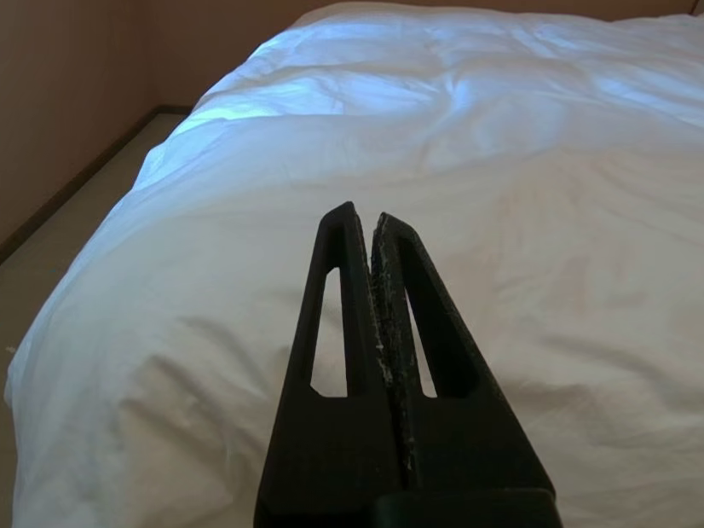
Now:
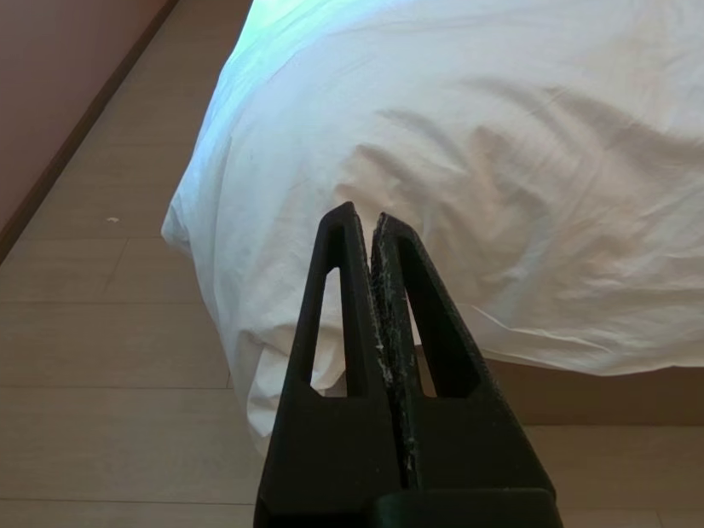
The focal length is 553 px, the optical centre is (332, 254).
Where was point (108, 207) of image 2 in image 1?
[9, 334]
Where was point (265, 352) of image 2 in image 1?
out of view
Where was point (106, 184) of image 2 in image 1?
[16, 308]
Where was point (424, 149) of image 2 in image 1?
[220, 366]
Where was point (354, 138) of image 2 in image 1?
[148, 346]
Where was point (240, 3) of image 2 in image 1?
hidden
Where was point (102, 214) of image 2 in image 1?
[0, 341]
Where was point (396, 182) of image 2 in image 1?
[189, 399]
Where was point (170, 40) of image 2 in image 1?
[127, 163]
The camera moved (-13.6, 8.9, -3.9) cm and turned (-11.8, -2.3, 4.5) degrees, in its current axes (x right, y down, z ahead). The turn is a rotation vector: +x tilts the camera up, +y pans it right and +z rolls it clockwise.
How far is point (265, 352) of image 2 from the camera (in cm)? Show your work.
In image 1: out of view, so can't triangulate
Estimated depth ≈ 51.6 cm
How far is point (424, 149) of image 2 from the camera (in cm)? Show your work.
In image 1: (220, 366)
Lens distortion: small
Corrected for the turn = (220, 366) rotated by (11.8, 2.3, -4.5) degrees = (250, 258)
Shift in x = 250 − 424 = -174 px
Pixels from centre = 250 − 332 = -82 px
Depth = (focal length × move right − pixels from centre × move ahead) / shift = (553 × (-13.6) − (-82) × (-3.9)) / (-174) = (-7520.8 − 319.8) / (-174) = -7840.6 / (-174) = 45.1 cm
